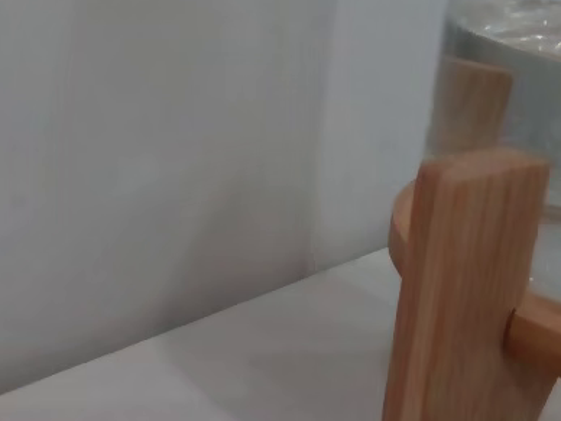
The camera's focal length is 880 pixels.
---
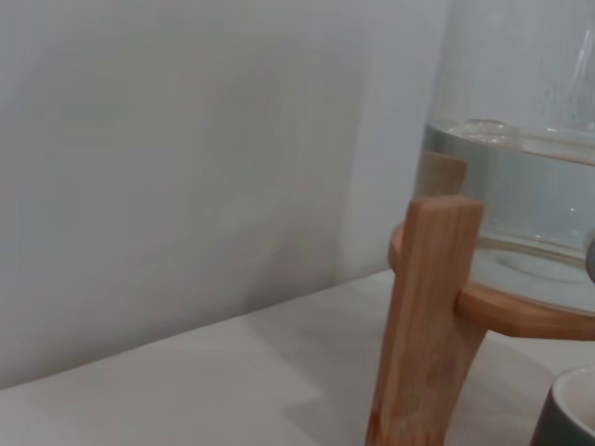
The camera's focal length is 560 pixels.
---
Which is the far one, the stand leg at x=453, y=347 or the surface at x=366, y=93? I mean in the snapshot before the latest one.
I'd go with the surface at x=366, y=93.
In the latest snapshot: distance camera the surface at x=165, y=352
Depth: 360 millimeters.
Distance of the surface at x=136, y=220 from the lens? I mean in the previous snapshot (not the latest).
I'd estimate 385 millimeters.
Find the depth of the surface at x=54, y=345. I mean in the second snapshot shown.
It's roughly 342 millimeters from the lens.
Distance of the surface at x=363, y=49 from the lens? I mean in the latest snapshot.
That's 441 millimeters.
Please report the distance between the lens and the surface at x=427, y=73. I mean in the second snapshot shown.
Around 511 millimeters.
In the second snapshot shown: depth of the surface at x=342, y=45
I'd estimate 423 millimeters.
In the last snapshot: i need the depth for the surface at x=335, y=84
Estimated at 431 millimeters.
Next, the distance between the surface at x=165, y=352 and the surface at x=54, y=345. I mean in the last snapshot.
The distance is about 65 millimeters.
